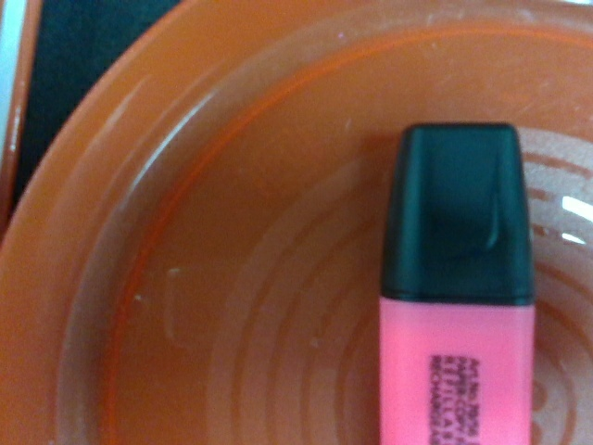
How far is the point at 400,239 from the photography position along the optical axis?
98 mm

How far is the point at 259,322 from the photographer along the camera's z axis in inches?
4.38

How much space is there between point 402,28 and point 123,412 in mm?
93

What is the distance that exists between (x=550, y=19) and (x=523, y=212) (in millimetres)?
42

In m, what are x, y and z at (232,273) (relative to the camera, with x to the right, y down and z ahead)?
(-0.013, 0.010, 0.112)

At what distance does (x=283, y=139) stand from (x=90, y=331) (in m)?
0.052

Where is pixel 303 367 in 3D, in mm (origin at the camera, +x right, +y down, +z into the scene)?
(1, 28, 111)

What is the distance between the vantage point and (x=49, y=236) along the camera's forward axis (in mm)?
99

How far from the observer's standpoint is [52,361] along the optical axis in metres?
0.104

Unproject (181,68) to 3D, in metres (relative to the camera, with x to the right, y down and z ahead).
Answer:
(-0.021, -0.028, 0.100)

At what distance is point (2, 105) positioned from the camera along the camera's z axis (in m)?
0.111

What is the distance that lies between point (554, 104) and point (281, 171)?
0.180 feet

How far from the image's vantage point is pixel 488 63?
11.1cm

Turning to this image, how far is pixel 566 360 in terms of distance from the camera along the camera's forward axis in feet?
0.363

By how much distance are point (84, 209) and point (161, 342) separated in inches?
1.18

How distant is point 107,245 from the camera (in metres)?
0.107

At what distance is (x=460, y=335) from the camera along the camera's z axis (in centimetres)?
9.4

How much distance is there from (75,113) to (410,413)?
75 mm
